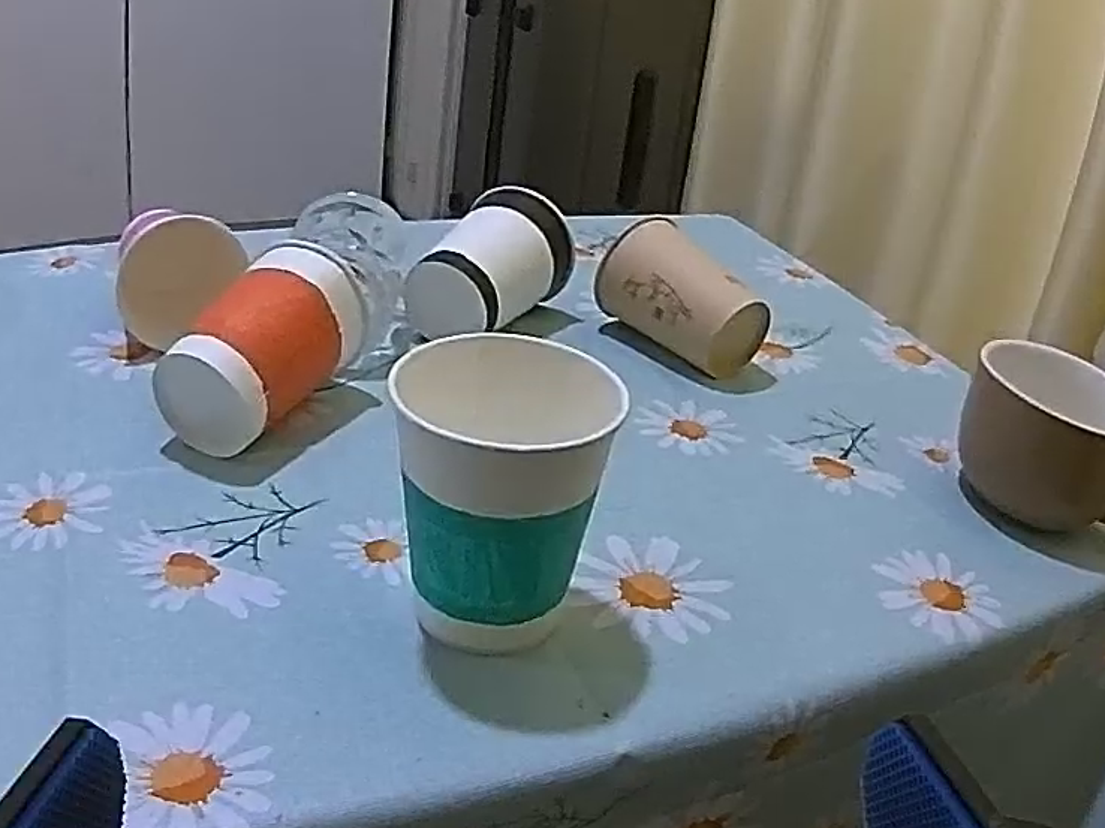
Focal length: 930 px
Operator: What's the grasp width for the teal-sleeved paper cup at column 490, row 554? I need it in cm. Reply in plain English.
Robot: The width across the teal-sleeved paper cup at column 490, row 554 works out to 6.1cm.
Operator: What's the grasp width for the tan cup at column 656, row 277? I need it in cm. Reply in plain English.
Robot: The width across the tan cup at column 656, row 277 works out to 5.7cm.
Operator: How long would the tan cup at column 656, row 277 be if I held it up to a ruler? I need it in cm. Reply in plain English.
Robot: At full length, the tan cup at column 656, row 277 measures close to 10.1cm.
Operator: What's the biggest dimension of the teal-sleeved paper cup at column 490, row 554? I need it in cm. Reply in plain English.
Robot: The object referred to as the teal-sleeved paper cup at column 490, row 554 is roughly 10.7cm long.
